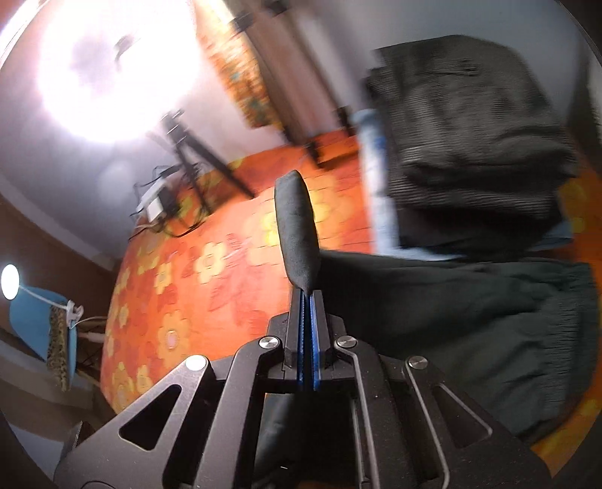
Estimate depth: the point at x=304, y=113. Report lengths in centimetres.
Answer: 33.8
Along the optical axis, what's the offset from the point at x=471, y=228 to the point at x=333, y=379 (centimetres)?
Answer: -9.2
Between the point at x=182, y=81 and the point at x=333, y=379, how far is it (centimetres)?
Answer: 41.0
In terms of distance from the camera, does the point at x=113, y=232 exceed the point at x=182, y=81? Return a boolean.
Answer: True
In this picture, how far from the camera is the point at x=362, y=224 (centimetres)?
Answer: 26.5
